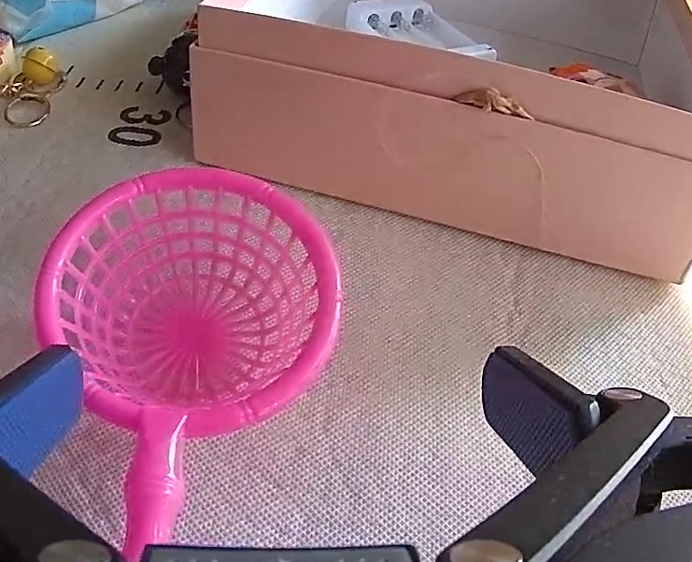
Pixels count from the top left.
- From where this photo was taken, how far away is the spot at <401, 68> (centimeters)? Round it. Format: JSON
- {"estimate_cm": 22}
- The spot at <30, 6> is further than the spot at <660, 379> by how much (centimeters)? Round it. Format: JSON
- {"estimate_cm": 10}
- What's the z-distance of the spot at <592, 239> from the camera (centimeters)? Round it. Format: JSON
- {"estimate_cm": 24}
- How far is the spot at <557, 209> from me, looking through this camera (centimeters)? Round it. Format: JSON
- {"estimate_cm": 24}
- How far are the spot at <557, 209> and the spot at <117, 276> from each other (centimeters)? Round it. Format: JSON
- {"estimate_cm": 15}
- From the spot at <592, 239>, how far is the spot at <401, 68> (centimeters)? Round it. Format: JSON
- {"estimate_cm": 9}
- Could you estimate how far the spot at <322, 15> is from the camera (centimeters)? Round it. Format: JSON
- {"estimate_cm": 38}
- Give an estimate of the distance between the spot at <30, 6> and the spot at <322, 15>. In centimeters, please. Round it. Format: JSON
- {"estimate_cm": 17}
